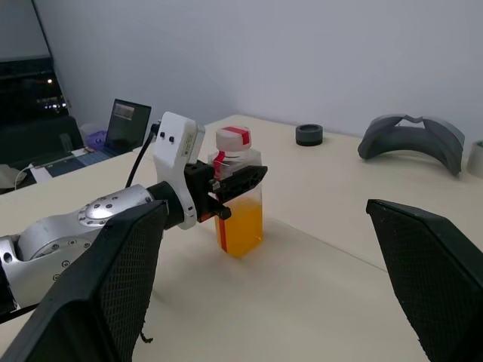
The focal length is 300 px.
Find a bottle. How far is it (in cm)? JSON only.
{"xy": [240, 233], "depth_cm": 36.4}
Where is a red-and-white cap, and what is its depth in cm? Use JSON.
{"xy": [234, 139], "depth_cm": 30.9}
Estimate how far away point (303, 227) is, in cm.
41.4
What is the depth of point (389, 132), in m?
0.549
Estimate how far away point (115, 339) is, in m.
0.062
